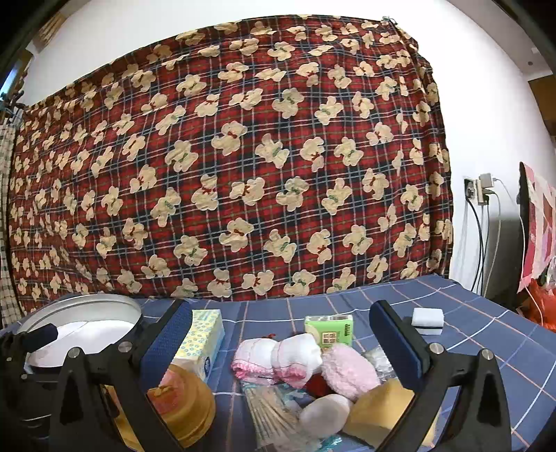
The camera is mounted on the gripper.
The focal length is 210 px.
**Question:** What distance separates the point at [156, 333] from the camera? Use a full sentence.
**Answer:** In camera coordinates, the point at [156, 333] has a depth of 73 mm.

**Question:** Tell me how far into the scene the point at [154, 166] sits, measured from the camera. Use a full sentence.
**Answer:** Seen from the camera, the point at [154, 166] lies at a depth of 394 mm.

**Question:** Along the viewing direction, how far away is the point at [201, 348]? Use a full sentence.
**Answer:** Seen from the camera, the point at [201, 348] lies at a depth of 217 mm.

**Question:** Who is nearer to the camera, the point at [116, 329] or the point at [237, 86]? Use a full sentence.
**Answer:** Of the point at [116, 329] and the point at [237, 86], the lower depth value goes to the point at [116, 329].

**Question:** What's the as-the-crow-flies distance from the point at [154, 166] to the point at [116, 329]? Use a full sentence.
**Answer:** From the point at [154, 166] to the point at [116, 329] it is 351 mm.

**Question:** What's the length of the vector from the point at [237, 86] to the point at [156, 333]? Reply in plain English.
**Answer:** Straight-line distance, the point at [237, 86] to the point at [156, 333]: 516 mm.

